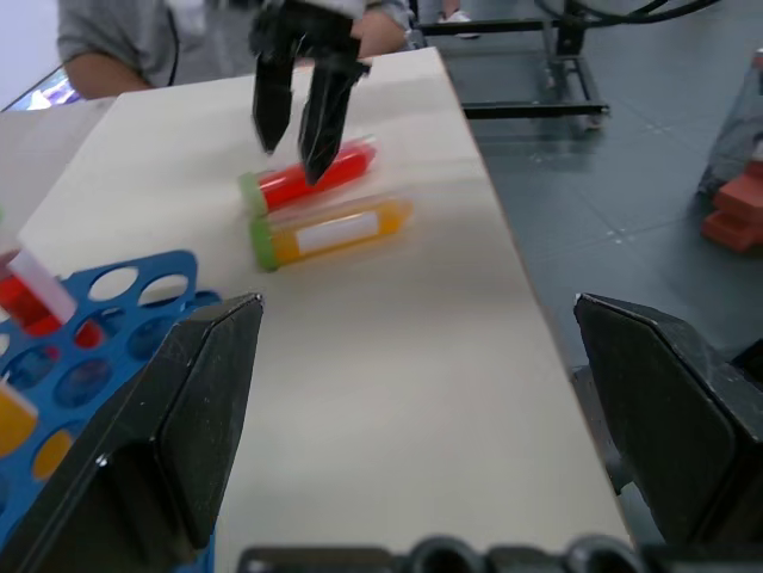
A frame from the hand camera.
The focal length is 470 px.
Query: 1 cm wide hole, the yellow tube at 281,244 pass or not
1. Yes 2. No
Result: 2. No
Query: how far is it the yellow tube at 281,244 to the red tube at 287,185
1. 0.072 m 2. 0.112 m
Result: 1. 0.072 m
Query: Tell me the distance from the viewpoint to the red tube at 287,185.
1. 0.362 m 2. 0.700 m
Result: 1. 0.362 m
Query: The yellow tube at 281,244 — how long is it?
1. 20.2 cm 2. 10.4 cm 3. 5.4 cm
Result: 2. 10.4 cm
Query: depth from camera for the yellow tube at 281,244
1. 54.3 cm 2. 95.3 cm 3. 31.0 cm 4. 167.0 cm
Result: 3. 31.0 cm
